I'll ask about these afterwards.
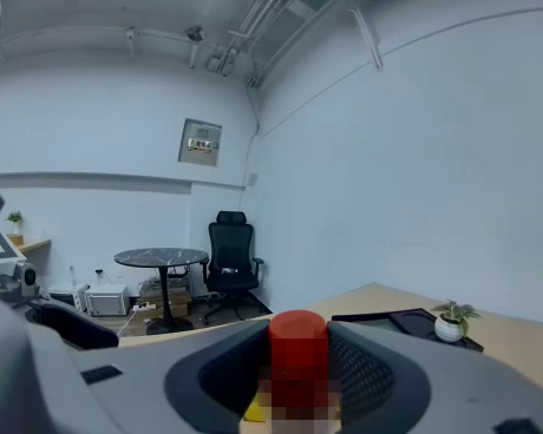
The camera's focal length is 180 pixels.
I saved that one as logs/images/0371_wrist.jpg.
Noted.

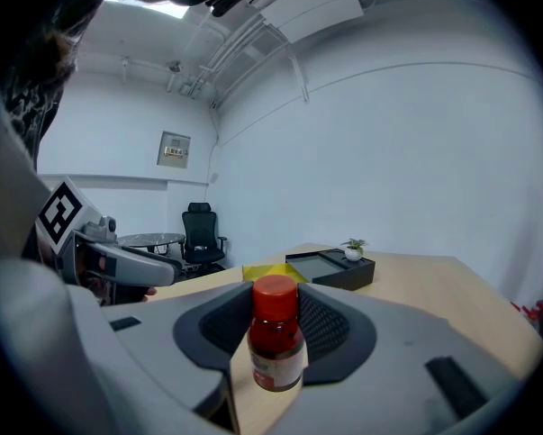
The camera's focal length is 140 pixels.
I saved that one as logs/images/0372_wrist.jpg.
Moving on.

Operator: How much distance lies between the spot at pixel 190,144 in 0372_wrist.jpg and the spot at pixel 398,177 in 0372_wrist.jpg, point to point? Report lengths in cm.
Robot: 269.3 centimetres
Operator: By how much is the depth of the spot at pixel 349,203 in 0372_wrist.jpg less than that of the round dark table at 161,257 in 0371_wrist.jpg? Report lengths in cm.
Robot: 50.7 centimetres
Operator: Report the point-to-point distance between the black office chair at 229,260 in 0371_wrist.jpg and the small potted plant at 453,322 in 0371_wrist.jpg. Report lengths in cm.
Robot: 209.0 centimetres
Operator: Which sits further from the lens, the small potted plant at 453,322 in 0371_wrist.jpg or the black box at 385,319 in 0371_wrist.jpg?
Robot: The black box
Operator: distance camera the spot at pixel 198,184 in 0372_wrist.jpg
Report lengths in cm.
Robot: 211.9 centimetres
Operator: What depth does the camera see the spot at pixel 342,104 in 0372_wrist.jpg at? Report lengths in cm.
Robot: 80.5 centimetres
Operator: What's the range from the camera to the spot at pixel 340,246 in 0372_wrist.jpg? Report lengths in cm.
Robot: 91.1 centimetres
